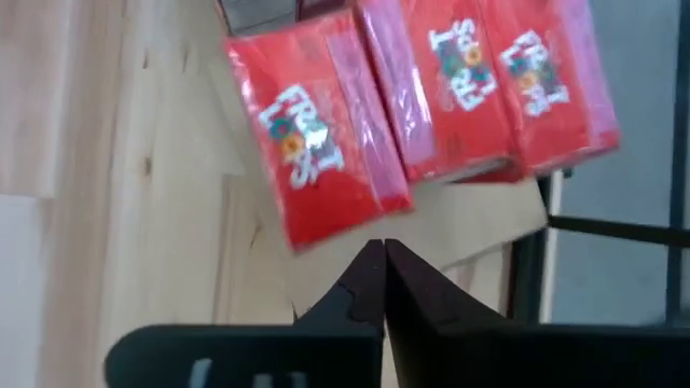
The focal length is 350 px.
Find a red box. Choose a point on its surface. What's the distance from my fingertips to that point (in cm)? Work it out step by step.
Where the fingertips would meet: at (380, 255), depth ≈ 10.9 cm
Red box: at (300, 68), depth ≈ 10.8 cm
Ahead = object depth − fingertip depth = 10.8 − 10.9 = -0.1 cm
Right of the fingertips ≈ -2.5 cm
Down from the fingertips ≈ -5.8 cm
Straight-line distance = √(ahead² + right² + down²) = √((-0.1)² + (-2.5)² + (-5.8)²) = 6.3 cm
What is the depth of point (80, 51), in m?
0.236
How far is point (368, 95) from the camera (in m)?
0.110
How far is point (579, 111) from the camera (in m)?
0.117
